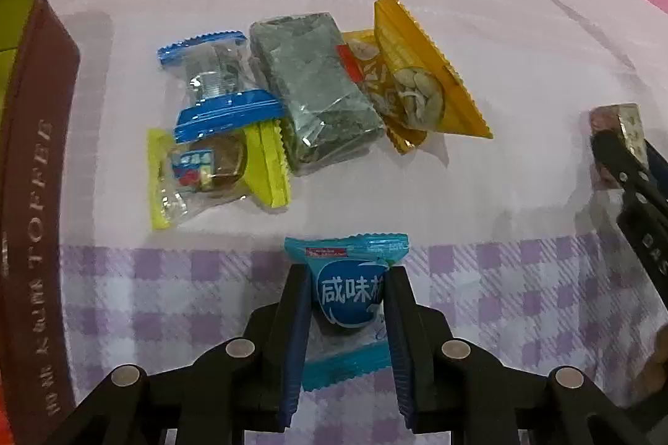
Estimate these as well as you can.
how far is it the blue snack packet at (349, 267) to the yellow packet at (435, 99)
About 7.1 centimeters

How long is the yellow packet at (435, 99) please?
About 5.8 centimeters

